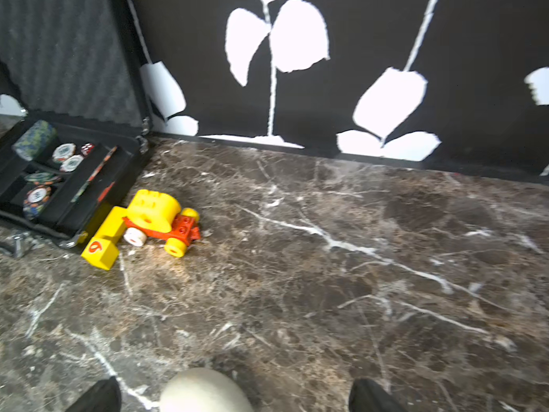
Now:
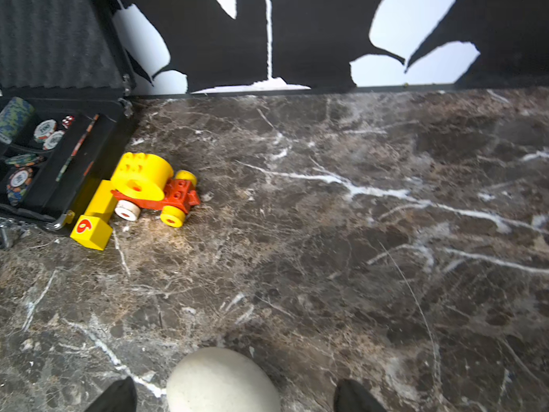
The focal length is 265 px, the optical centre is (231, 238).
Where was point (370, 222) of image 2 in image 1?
[343, 272]
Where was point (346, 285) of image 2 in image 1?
[319, 324]
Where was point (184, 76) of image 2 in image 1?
[196, 121]
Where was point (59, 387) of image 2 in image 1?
[57, 393]
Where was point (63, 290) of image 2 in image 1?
[68, 303]
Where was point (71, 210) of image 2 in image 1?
[85, 231]
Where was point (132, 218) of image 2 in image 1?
[139, 244]
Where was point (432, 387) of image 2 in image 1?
out of view
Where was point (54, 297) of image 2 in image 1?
[59, 309]
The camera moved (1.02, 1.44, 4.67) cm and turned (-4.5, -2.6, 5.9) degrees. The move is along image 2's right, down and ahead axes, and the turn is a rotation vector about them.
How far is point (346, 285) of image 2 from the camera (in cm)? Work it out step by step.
In image 1: (319, 324)
Lens distortion: small
With the camera's turn undone = (319, 324) rotated by (4.5, 2.6, -5.9) degrees = (338, 293)
Disparity in x = 338 - 346 = -8 px, too small to triangulate
Depth by eye ~ 25.2 cm
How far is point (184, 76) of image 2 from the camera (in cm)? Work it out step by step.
In image 1: (196, 121)
Lens distortion: small, but non-square pixels can throw off triangulation
Depth by eye ~ 43.8 cm
